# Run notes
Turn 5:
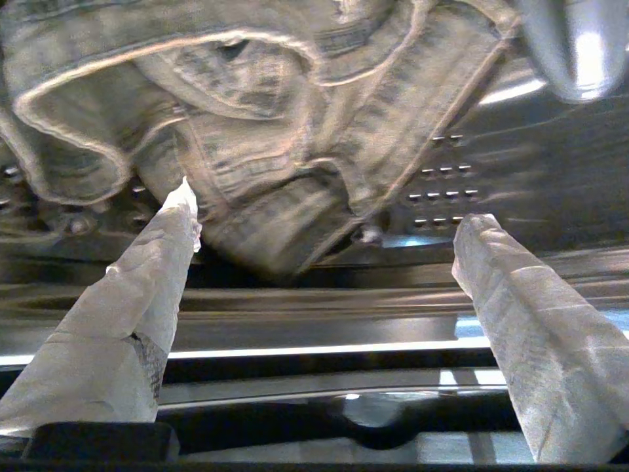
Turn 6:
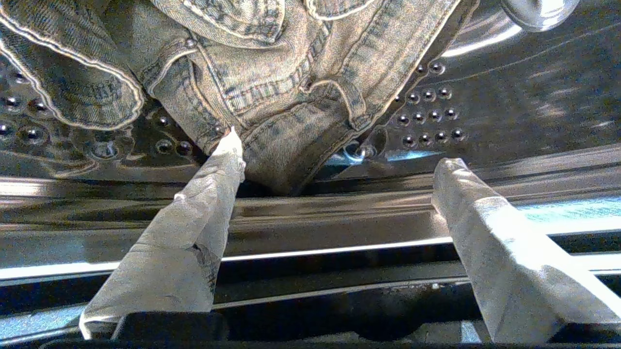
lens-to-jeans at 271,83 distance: 0.174 m
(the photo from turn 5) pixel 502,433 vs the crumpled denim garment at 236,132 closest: Pixel 502,433
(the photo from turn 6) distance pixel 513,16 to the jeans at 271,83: 0.178 m
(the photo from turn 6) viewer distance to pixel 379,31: 0.204 m
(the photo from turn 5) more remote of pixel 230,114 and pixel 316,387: Pixel 230,114
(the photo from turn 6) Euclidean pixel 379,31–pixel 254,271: 0.168 m
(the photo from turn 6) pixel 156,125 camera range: 0.187 m
